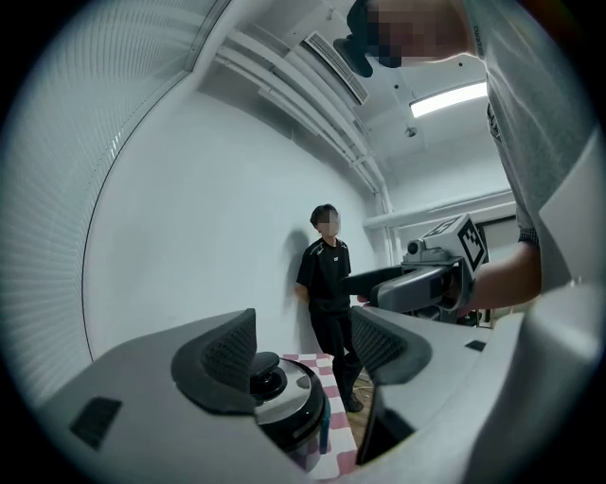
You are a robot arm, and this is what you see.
What's the distance to the surface at (353,146) from the camera position?
=> Roughly 5.6 feet from the viewpoint.
Which one is less deep in the scene, the surface at (343,198) or the surface at (234,185)?
=> The surface at (234,185) sits closer.
Depth ordering question: the surface at (327,310) in front of the surface at (394,172) relative to the camera? Yes or no?
=> Yes.
Which sits in front relative to the camera, the surface at (379,193) or the surface at (245,216)?
=> the surface at (245,216)
